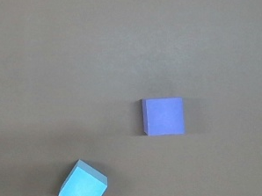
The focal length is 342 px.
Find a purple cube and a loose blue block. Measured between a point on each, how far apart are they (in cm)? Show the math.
Purple cube: at (163, 116), depth ≈ 55.5 cm
Loose blue block: at (83, 187), depth ≈ 55.6 cm
Gap in the image plane ≈ 17.5 cm
Depth gap = 55.6 - 55.5 = 0.1 cm
Total distance = √(gap in the image plane² + depth gap²) = √(17.5² + 0.1²) = 17.5 cm
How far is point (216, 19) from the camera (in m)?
0.618
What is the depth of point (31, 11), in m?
0.620
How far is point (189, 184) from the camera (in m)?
0.613
